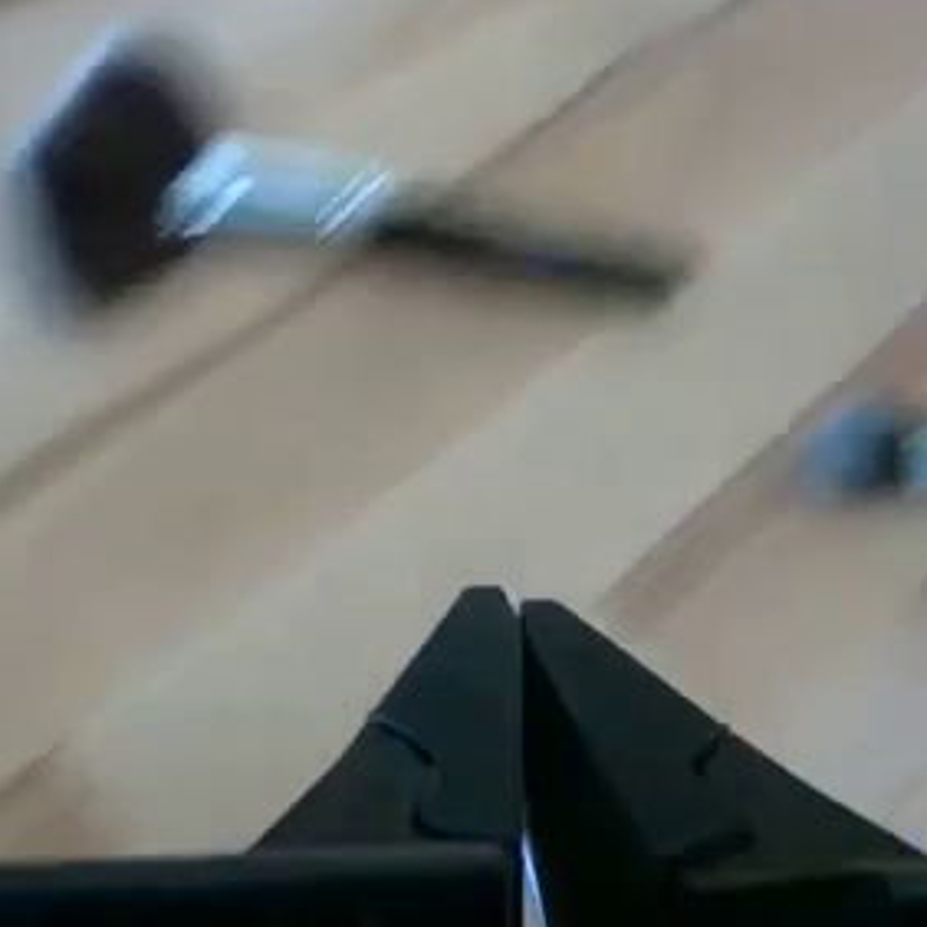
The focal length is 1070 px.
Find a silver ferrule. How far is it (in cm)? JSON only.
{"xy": [258, 189], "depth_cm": 24.2}
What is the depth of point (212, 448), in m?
0.218
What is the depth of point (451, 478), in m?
0.222
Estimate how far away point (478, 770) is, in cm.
6.9
